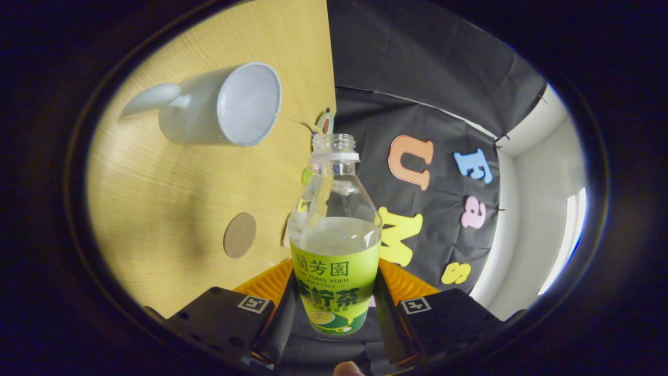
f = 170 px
I want to know how far the spot at pixel (326,219) is from the camera. Report lengths in cm. A rough figure will do.
9 cm or so.

Please determine whether the black cloth wall at pixel (418,79) is closer to the camera than the round brown coaster at pixel (239,234).
No

Report the depth value at the spot at pixel (258,162). Report lengths in cm. A rough figure will do.
Depth: 34 cm.

camera to the spot at pixel (222,201) distance pls
Report lengths in cm. A rough figure will do.
Close to 24 cm.

How far off is the spot at pixel (480,181) from whoever took this picture? Report lengths in cm. A rough figure will do.
The depth is 86 cm.

Is the spot at pixel (282,141) at less than 30 cm from the camera?
No

Quick one: depth of the spot at pixel (208,211)? Report lengths in cm. A rough figure will do.
Maybe 21 cm.

Find the depth of the spot at pixel (251,155). Report lengths in cm. A rough figure will do.
Looks like 30 cm.

